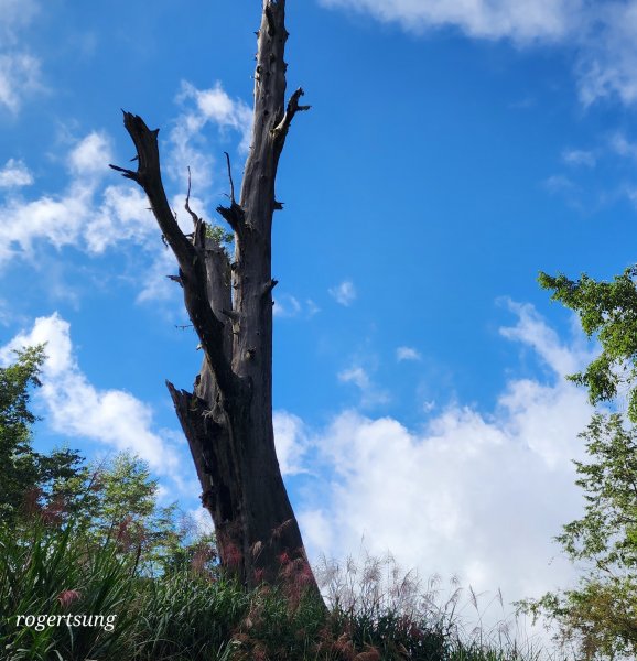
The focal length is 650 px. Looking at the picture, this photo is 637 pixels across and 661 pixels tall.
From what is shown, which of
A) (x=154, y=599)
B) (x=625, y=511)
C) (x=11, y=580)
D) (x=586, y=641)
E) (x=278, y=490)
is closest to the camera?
(x=11, y=580)

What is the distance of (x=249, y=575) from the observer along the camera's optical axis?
6.59 m

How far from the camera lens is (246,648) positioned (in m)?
4.68

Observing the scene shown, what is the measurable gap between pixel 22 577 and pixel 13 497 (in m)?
17.9

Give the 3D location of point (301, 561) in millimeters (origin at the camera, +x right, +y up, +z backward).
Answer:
(-167, -2253, -6336)

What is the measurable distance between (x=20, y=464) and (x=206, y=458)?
17648mm

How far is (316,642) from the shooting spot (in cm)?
497

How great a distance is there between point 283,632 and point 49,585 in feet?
6.39

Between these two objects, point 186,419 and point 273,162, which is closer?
point 186,419

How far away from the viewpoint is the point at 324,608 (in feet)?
18.4

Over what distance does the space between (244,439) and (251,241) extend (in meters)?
2.79

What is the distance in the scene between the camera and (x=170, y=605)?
185 inches

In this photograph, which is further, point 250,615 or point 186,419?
point 186,419

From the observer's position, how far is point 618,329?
15.9m

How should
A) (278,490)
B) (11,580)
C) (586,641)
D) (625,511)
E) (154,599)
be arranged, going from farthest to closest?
(625,511), (278,490), (586,641), (154,599), (11,580)

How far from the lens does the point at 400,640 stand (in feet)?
17.9

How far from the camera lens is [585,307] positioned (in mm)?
16562

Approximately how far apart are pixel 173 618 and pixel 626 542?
1581cm

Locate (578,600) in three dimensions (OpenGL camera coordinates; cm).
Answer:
(718, -749, -1797)

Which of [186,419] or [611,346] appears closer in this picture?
[186,419]

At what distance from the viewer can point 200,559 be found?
17.9ft

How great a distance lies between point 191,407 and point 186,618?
10.7ft

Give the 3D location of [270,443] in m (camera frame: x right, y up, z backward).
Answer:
(-0.57, -1.34, -7.71)
